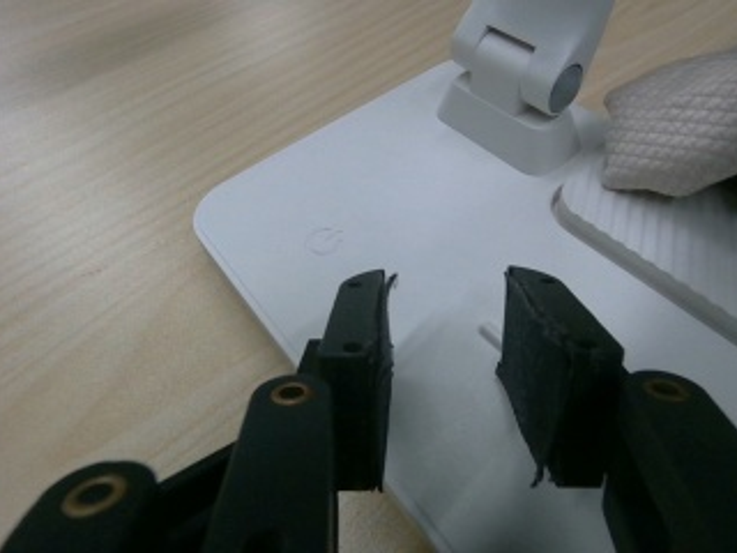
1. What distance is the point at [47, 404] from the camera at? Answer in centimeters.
It's roughly 13.2 cm from the lens.
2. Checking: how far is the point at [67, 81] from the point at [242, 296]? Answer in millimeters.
Around 180 mm, point to point.
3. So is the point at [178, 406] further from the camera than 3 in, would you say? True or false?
true
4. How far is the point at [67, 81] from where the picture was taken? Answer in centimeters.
It's roughly 24.1 cm from the lens.
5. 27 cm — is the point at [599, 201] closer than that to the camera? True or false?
true
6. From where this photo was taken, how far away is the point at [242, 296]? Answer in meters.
Depth: 0.131 m.
